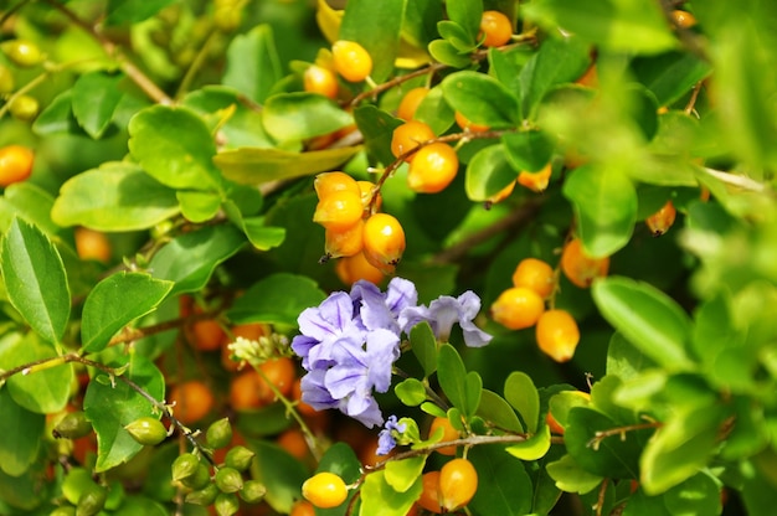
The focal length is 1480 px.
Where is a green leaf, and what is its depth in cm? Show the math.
Pixel: (278, 163)
Edge pixels: (216, 165), (358, 151)
Size in the image = sqrt((358 - 216)^2 + (165 - 151)^2) = 143 px
Physical size: about 2.7 cm
Distance from the camera = focal length * physical size / size in the image = 1480 * 2.7 / 143 = 27.9 cm
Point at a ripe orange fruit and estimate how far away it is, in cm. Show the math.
Pixel: (518, 308)
Edge pixels: (492, 313), (544, 303)
Size in the image = sqrt((544 - 492)^2 + (313 - 303)^2) = 53 px
Physical size: about 1.0 cm
Distance from the camera = focal length * physical size / size in the image = 1480 * 1.0 / 53 = 27.9 cm
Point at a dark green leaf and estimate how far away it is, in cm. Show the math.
Pixel: (118, 305)
Edge pixels: (81, 335), (158, 279)
Size in the image = sqrt((158 - 81)^2 + (335 - 279)^2) = 95 px
Physical size: about 1.7 cm
Distance from the camera = focal length * physical size / size in the image = 1480 * 1.7 / 95 = 26.5 cm
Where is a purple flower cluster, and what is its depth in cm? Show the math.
Pixel: (369, 342)
Edge pixels: (302, 380), (473, 293)
Size in the image = sqrt((473 - 302)^2 + (380 - 293)^2) = 192 px
Physical size: about 3.5 cm
Distance from the camera = focal length * physical size / size in the image = 1480 * 3.5 / 192 = 27.0 cm
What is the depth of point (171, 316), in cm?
30.7
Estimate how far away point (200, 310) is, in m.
0.315
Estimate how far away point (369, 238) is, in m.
0.264
